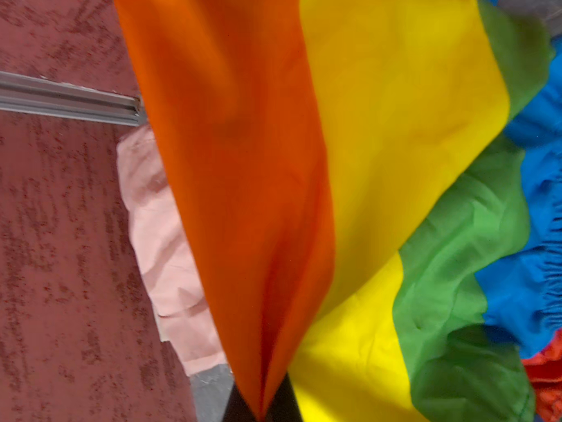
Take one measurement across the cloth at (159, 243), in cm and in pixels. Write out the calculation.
Actual span: about 29.0 cm
Edges: (124, 136), (200, 370)
Span in the image = sqrt((200 - 124)^2 + (370 - 136)^2) = 246 px
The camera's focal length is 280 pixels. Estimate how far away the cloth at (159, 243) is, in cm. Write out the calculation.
Depth = focal length * actual span / span in the image = 280 * 29.0 / 246 = 33.0 cm
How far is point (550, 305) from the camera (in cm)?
14.8
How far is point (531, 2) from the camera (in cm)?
18.3
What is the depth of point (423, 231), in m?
0.111
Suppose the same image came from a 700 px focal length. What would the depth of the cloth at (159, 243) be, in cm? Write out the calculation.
Depth = focal length * actual span / span in the image = 700 * 29.0 / 246 = 82.5 cm
